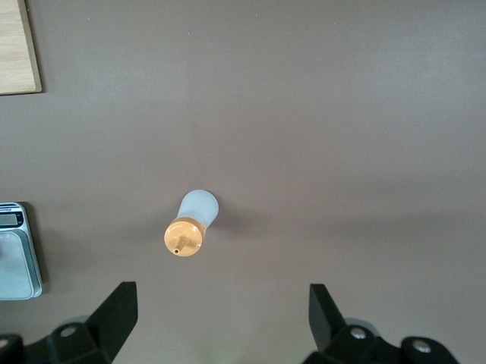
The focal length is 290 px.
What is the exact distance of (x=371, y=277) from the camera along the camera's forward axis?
57.6 centimetres

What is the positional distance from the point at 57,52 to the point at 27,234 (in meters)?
0.35

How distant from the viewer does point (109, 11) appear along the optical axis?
1.628 feet

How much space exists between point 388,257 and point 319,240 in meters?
0.14

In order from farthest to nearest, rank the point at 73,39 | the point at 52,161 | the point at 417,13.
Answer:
the point at 52,161, the point at 73,39, the point at 417,13

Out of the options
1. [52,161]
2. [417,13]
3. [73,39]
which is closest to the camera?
[417,13]

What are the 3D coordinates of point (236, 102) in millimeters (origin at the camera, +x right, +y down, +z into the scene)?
(-15, -142, 517)

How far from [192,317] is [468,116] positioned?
647mm

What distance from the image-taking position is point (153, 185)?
558 millimetres

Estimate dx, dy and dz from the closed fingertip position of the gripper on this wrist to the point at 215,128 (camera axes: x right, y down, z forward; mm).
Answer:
(-42, -158, 365)

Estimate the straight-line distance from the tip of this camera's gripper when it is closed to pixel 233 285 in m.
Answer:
0.46

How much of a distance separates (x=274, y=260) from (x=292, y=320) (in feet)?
0.46

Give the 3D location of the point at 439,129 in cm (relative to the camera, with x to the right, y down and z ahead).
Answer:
(34.1, -9.5, 50.9)

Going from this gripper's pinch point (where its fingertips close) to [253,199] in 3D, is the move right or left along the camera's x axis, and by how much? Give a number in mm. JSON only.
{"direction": "right", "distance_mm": 26}

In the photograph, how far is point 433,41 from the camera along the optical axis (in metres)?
0.48

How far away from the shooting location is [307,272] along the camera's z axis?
1.903 ft

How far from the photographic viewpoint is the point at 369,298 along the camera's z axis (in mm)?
586

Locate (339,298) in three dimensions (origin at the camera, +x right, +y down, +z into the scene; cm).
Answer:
(19.0, 23.4, 59.0)

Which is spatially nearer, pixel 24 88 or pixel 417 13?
pixel 417 13

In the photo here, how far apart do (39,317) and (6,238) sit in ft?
0.66

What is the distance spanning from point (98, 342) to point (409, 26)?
586mm

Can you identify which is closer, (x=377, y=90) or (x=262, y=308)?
(x=377, y=90)

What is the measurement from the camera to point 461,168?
52.2 centimetres

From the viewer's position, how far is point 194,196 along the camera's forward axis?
52.4 centimetres

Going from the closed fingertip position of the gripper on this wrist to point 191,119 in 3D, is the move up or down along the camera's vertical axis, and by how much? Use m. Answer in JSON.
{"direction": "up", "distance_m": 0.175}

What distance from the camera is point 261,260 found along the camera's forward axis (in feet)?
1.90
